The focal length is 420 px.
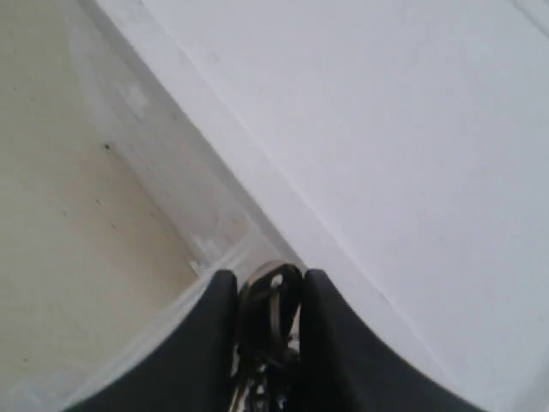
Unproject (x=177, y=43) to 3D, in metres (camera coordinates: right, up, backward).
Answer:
(-0.051, 0.077, -0.226)

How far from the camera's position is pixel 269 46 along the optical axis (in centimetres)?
24.0

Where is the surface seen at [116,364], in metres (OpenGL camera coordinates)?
(-0.131, -0.147, -0.356)

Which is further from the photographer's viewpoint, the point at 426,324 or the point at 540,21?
the point at 540,21

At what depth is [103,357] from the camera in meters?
0.356

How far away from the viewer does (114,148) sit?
1.382 ft

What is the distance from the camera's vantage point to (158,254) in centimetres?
39.8

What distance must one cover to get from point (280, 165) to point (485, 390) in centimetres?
13.6

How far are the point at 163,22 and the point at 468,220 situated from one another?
19.2cm

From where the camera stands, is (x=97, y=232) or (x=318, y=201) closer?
(x=318, y=201)

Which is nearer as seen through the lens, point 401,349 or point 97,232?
point 401,349

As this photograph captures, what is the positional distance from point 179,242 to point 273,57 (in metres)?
0.230

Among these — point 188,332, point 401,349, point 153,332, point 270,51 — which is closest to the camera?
point 188,332

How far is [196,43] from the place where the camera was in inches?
9.00

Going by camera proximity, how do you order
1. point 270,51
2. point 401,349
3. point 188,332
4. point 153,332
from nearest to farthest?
point 188,332 → point 401,349 → point 270,51 → point 153,332

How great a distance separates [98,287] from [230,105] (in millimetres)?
244

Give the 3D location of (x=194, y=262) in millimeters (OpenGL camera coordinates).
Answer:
(-75, -70, -401)

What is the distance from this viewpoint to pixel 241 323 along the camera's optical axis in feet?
0.286

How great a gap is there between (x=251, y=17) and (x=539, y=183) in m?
0.188

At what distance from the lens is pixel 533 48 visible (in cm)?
28.5

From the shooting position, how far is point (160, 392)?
2.45 inches

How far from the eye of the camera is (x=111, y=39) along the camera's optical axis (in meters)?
0.222

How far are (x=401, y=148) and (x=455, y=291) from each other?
7.8 cm
